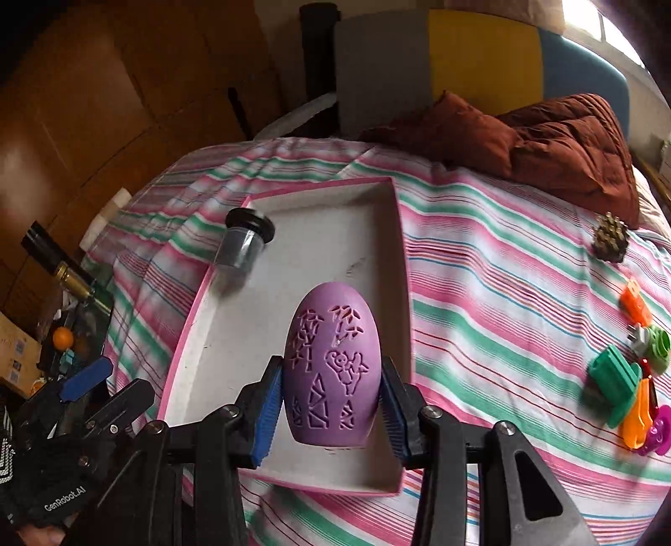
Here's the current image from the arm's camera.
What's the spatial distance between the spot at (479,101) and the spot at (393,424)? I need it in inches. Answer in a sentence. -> Measured point to point, the spot at (479,101) and the spot at (393,424) are 36.0 in apart.
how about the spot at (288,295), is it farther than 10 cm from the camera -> yep
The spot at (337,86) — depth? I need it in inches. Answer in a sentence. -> From the viewpoint of this photo, the spot at (337,86) is 29.7 in away.
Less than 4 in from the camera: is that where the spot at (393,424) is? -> yep
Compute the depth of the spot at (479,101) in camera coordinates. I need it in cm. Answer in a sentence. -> From where the picture was taken, the spot at (479,101) is about 54.0 cm away.
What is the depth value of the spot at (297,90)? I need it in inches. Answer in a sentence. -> From the lens, the spot at (297,90) is about 41.3 in away.
